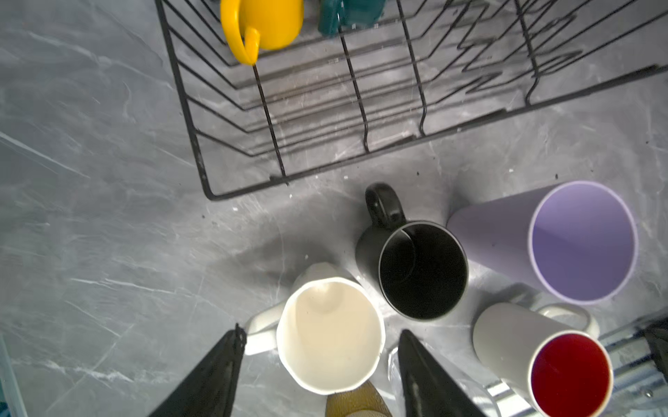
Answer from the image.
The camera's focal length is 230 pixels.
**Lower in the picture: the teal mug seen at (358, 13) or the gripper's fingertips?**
In the picture, the gripper's fingertips appear lower than the teal mug seen at (358, 13).

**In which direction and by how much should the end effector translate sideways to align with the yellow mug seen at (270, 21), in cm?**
About 4.7 cm to the left, I think.

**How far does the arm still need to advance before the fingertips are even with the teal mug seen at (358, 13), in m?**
Roughly 0.255 m.

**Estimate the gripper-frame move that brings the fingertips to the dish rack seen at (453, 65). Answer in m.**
You'd move 0.176 m to the right, 0.110 m up and 0.283 m forward.

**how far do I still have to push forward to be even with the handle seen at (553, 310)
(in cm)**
Something like 13.6 cm.

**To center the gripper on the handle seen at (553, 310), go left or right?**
Hmm, right.

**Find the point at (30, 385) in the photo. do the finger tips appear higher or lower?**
The finger tips are higher in the photo.

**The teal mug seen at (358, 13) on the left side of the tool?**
No

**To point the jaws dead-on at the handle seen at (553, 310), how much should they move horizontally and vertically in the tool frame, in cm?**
To line the gripper up with the handle seen at (553, 310) in its own frame, it should move 28.3 cm to the right and 13.8 cm down.

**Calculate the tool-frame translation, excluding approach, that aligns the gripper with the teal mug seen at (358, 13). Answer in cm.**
In gripper coordinates, pointing the fingers straight at the teal mug seen at (358, 13) calls for a shift of 4.6 cm to the right and 15.4 cm up.

